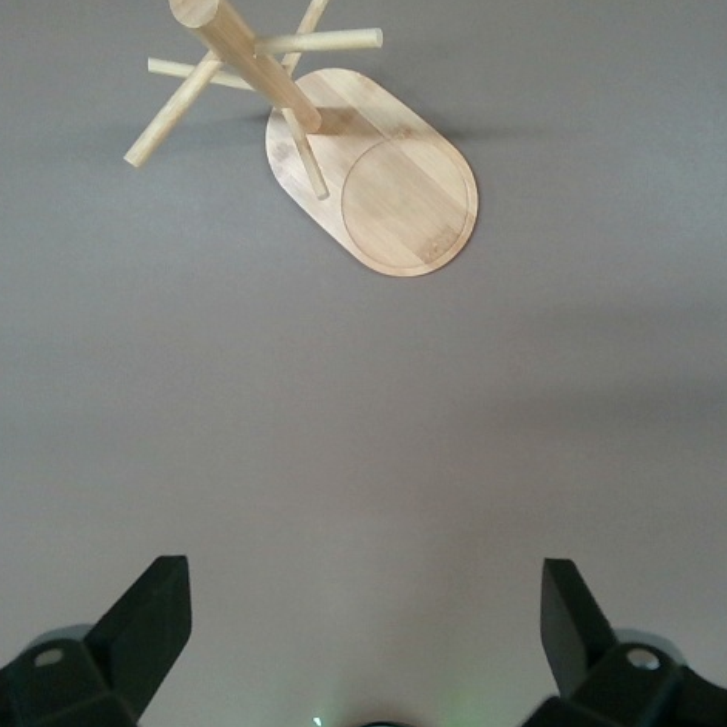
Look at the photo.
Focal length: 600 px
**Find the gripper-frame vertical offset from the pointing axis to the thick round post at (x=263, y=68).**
up: 230 mm

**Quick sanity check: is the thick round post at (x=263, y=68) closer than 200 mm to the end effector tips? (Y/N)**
N

